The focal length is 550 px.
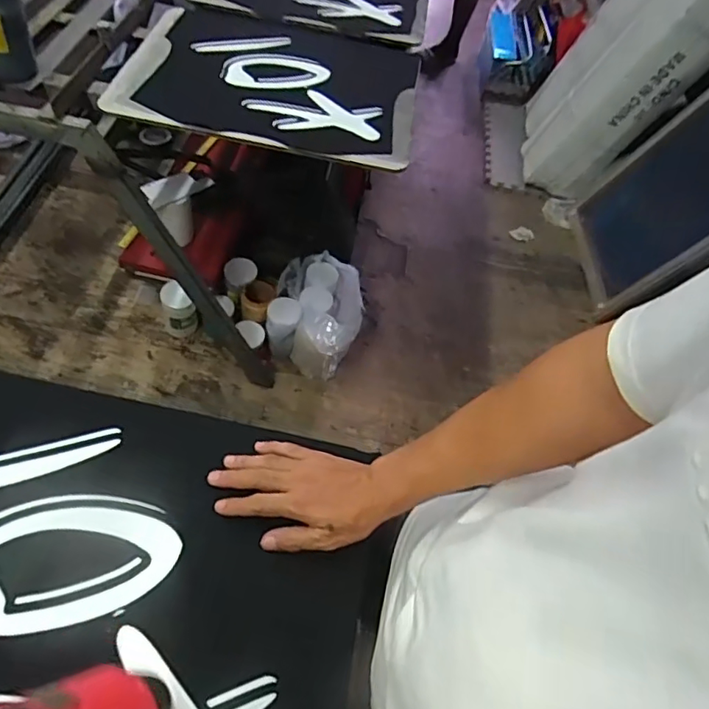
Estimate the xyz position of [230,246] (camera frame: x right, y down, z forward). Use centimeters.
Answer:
(-43.1, -37.6, 184.3)

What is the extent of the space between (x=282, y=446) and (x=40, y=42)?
107.8cm

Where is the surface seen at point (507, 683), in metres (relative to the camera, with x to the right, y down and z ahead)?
(0.082, 0.177, 0.316)

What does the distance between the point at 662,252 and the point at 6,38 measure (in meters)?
1.714

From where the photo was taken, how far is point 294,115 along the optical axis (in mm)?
960

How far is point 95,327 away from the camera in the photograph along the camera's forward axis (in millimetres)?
1521

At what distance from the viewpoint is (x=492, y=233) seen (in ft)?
6.465

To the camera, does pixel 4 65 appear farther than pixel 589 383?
Yes

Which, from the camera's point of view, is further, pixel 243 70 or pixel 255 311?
pixel 255 311

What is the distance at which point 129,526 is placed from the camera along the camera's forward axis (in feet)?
1.788

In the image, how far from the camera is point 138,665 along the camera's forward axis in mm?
496

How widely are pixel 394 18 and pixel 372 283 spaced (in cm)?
76.5

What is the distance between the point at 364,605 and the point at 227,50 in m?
1.022

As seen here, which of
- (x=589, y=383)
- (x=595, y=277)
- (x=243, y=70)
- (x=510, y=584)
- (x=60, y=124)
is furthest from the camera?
(x=595, y=277)

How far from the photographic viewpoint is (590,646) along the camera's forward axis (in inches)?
10.91

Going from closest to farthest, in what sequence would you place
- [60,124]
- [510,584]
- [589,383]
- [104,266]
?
[510,584] < [589,383] < [60,124] < [104,266]

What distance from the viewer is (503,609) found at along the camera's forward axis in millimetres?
340

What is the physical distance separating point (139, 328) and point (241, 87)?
2.645ft

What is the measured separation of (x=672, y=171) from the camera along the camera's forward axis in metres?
1.646

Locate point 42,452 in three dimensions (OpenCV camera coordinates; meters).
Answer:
(-0.332, 0.103, 0.570)

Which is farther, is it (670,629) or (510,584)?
(510,584)

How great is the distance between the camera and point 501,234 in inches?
77.93

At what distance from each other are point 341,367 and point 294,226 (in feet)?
1.792
